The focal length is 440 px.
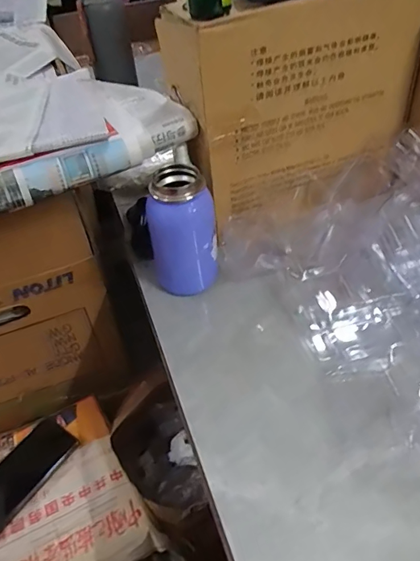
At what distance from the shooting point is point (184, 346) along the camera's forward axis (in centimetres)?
48.8

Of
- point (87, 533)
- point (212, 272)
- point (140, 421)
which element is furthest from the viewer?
point (140, 421)

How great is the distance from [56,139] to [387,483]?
0.438 meters

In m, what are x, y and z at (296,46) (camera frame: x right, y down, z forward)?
(0.092, -0.247, 0.461)

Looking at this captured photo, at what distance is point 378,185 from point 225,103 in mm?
265

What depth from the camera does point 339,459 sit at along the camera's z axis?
381mm

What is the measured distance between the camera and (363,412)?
1.353 feet

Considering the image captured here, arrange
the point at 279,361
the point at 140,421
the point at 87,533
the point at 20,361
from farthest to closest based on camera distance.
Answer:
1. the point at 140,421
2. the point at 20,361
3. the point at 87,533
4. the point at 279,361

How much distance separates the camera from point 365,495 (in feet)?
1.176

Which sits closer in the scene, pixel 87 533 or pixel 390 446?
pixel 390 446

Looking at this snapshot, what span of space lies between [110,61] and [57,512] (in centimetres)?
80.9

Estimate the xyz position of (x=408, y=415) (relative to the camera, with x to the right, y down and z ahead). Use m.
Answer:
(0.180, 0.122, 0.406)

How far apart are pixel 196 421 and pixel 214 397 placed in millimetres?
32

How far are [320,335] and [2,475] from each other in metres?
0.885

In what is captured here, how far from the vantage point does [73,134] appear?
0.462 meters

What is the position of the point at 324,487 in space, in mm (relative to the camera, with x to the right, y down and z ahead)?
(93, 168, 366)

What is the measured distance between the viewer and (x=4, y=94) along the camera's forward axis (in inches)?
25.62

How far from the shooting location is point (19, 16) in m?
1.113

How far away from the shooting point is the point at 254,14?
424 millimetres

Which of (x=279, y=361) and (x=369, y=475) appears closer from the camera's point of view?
(x=369, y=475)

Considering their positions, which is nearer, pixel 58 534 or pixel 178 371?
pixel 178 371

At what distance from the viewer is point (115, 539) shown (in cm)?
59.8

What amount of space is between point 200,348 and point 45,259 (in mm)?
263
